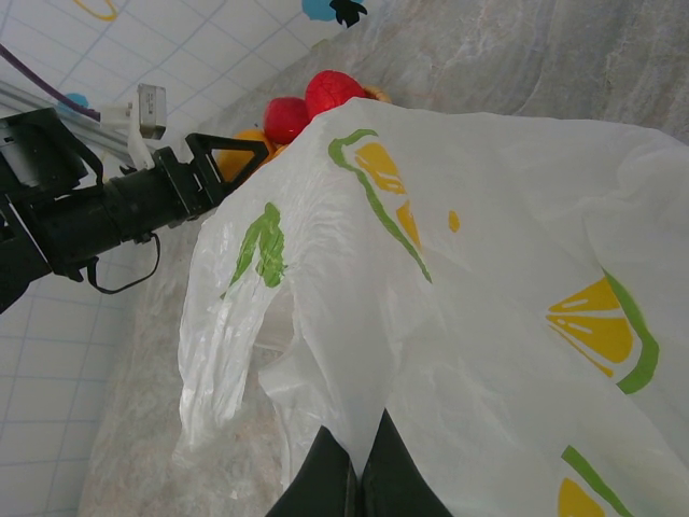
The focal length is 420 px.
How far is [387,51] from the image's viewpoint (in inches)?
17.76

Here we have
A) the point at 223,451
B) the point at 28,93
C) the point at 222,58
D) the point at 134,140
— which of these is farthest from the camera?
the point at 28,93

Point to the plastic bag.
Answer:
(484,269)

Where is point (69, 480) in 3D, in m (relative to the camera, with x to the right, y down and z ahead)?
(-0.482, 0.382, 0.718)

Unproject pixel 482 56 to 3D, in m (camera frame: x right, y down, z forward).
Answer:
(0.116, -0.175, 0.362)

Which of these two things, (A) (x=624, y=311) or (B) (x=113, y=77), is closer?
(A) (x=624, y=311)

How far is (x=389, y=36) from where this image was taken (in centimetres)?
45.5

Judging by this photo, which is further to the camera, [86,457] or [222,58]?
[86,457]

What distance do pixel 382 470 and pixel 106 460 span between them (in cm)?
77.0

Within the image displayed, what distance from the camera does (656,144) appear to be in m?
0.235

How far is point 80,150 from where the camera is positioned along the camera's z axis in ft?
1.144

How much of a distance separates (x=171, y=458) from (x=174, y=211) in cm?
33.8

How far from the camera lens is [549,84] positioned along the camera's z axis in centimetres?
31.3

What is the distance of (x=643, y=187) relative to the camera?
0.230 meters

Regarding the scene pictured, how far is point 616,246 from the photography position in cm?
22.9

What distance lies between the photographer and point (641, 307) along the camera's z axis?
0.216 meters

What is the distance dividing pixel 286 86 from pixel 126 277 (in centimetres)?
51.3

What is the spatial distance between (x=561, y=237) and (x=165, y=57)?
0.622m
